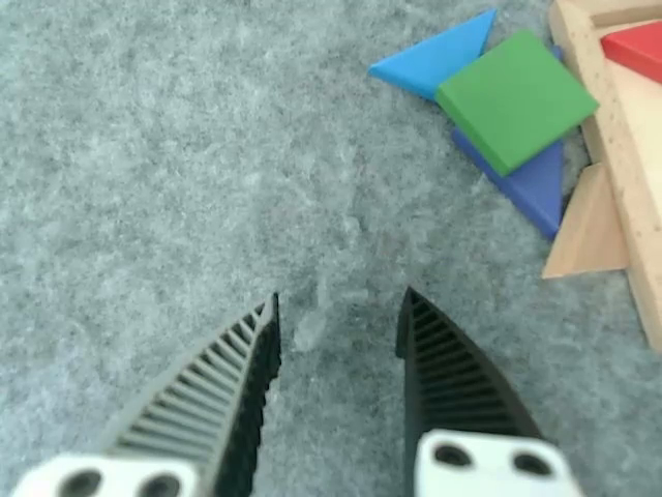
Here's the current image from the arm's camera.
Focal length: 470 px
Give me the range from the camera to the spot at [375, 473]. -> 137 millimetres
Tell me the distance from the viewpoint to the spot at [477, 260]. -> 149 millimetres
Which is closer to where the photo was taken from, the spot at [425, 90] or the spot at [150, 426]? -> the spot at [150, 426]
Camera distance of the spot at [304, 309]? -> 148 millimetres
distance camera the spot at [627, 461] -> 135 millimetres
